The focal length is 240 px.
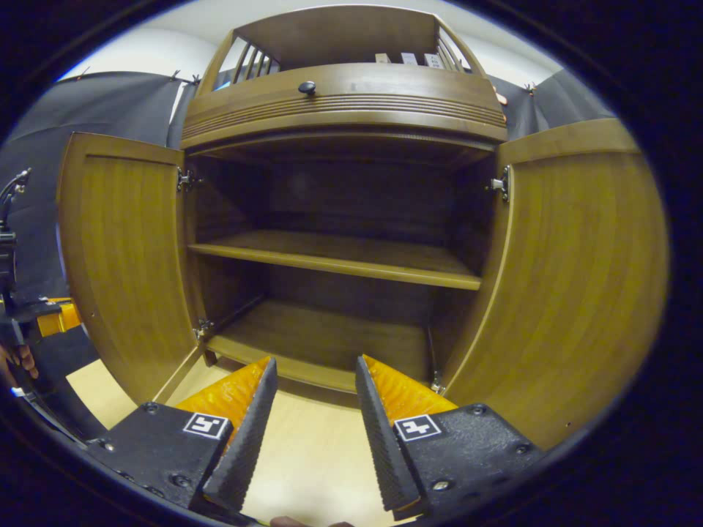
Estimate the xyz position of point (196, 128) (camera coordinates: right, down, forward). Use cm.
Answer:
(-27.9, -29.9, 30.3)

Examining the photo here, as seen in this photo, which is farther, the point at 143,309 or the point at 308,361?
the point at 308,361

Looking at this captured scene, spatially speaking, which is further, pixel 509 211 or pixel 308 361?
pixel 308 361

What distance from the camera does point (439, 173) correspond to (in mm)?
535

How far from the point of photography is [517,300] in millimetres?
220

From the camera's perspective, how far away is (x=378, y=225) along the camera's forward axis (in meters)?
0.60

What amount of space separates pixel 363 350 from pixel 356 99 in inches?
22.51

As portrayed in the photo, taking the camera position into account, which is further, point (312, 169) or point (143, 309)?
point (312, 169)

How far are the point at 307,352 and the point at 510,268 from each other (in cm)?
45.0

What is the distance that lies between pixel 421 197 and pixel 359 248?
24.9 cm

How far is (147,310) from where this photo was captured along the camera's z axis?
0.30 m

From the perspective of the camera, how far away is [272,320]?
0.62 meters

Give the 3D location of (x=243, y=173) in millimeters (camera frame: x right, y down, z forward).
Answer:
(-272, -272, 523)

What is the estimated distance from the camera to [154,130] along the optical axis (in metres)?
0.62

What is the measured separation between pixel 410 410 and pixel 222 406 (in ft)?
0.28

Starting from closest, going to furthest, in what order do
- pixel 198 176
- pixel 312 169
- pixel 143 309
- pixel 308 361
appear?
pixel 143 309, pixel 198 176, pixel 308 361, pixel 312 169

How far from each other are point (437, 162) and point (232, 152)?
446 millimetres

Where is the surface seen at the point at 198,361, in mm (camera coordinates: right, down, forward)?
(-424, 321, 509)

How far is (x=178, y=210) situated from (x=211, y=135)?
0.18m

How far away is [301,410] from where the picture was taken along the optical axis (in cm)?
42.8

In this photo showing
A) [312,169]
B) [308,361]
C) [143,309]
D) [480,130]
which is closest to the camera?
[480,130]

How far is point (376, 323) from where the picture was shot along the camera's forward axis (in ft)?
2.18

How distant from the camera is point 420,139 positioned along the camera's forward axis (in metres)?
0.27
